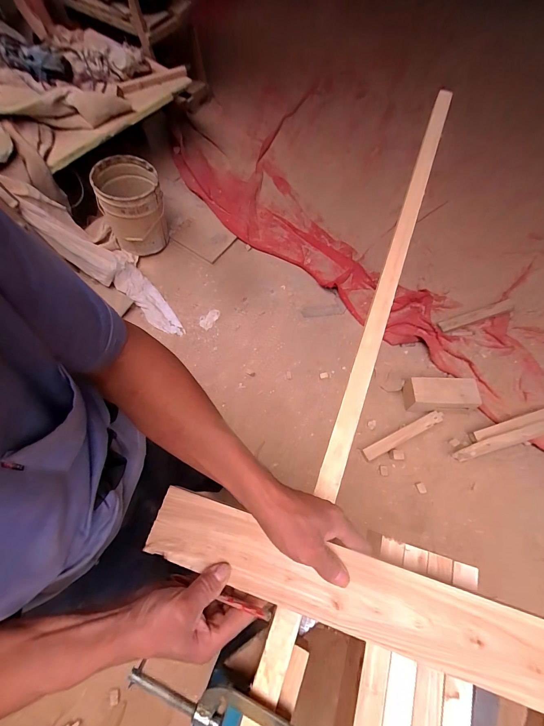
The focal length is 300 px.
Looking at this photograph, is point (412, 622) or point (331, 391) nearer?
point (412, 622)

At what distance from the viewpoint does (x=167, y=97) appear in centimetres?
167.8

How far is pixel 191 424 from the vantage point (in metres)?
0.324

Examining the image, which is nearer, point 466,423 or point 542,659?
point 542,659

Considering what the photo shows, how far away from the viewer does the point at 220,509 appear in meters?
0.373

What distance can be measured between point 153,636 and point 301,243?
1.805 metres

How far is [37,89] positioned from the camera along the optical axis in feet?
4.758

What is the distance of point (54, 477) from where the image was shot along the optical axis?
28.3 cm

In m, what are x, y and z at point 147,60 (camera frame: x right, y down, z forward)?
(-0.690, -1.666, 1.677)

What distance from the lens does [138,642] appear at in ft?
0.955

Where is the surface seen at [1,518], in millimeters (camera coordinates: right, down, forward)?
(-213, 123, 240)

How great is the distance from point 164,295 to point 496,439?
1708 mm

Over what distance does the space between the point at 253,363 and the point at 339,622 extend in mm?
1217

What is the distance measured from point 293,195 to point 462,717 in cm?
228.8

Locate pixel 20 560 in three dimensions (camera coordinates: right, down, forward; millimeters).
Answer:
(-220, 173, 266)

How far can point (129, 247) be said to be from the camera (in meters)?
1.690

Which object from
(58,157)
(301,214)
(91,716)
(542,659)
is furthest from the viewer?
(301,214)

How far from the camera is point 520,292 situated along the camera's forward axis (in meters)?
1.522

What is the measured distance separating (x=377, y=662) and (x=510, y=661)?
0.133 m

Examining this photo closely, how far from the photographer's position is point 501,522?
114.6cm

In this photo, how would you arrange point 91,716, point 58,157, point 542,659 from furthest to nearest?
point 58,157 → point 91,716 → point 542,659

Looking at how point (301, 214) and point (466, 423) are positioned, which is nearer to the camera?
point (466, 423)

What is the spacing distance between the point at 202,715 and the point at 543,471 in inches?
57.82
